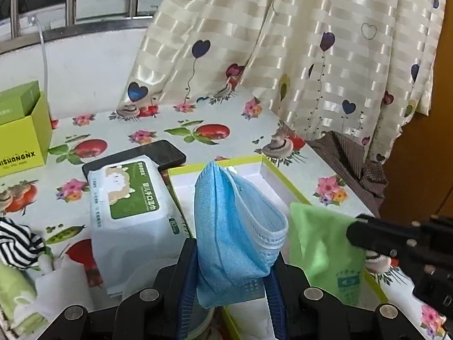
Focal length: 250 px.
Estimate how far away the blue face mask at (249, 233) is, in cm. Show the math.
Physical size ≈ 3.8 cm
Endpoints: (196, 235), (286, 232)
Size in pixels = √((286 − 196)² + (235 − 232)²) = 90 px
Distance from the camera = focal length × physical size / size in pixels = 250 × 3.8 / 90 = 10.6 cm
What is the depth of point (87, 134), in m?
0.46
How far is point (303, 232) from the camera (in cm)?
19.7
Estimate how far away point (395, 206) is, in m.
0.90
